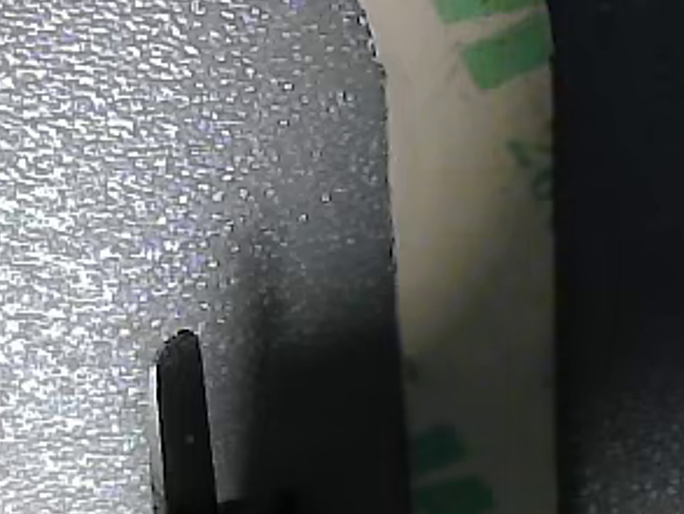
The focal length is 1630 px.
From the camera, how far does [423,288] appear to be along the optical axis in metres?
0.110

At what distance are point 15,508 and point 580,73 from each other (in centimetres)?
5.7

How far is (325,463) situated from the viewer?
122 mm

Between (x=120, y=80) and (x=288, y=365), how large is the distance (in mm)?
25

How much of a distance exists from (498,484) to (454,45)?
34 mm

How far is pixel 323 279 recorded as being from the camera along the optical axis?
0.376 ft

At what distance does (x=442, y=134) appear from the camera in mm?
104

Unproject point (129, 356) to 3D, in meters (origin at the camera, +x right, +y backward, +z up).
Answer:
(-0.016, -0.119, -0.007)

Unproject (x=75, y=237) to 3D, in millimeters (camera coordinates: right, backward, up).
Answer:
(-19, -115, 1)

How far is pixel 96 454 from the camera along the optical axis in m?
0.124

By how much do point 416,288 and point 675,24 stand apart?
2.5 cm

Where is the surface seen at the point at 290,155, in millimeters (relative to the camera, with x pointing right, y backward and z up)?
(-4, -110, 7)

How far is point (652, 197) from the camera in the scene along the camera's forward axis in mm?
110

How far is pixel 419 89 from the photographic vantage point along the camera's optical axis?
103 millimetres

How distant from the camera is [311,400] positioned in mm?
119

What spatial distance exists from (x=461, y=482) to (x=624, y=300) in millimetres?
18

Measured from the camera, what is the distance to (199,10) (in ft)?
0.348
